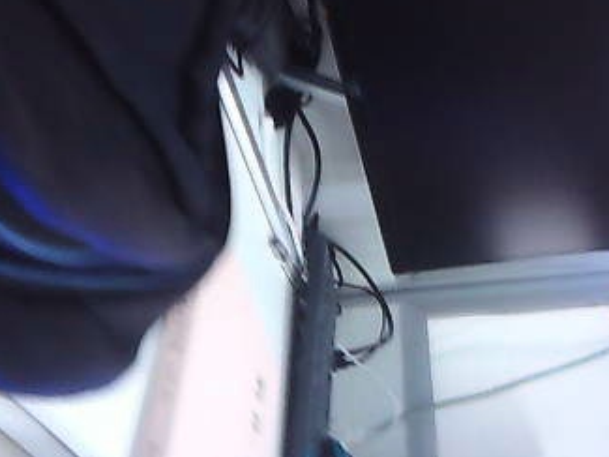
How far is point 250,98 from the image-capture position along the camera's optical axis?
639 mm

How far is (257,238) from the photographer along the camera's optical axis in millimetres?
645

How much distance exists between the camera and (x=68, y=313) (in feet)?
0.76

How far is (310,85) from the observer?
0.68 metres

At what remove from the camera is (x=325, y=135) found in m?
0.81

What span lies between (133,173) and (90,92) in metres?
0.03

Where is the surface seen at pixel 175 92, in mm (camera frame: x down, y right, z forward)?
(-44, -42, 276)

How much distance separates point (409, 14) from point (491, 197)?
21.2cm

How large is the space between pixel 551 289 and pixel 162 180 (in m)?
0.90

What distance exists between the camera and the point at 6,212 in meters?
0.17

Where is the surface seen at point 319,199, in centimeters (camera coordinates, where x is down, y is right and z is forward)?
(-3.0, 1.6, 88.3)

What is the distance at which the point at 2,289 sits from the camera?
0.20 meters

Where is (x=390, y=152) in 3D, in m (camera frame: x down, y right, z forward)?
(-0.063, 0.072, 0.705)

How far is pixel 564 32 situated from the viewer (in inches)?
23.99

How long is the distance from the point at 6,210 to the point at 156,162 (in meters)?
0.06

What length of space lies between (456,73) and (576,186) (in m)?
0.17

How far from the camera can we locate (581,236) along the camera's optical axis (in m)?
0.78
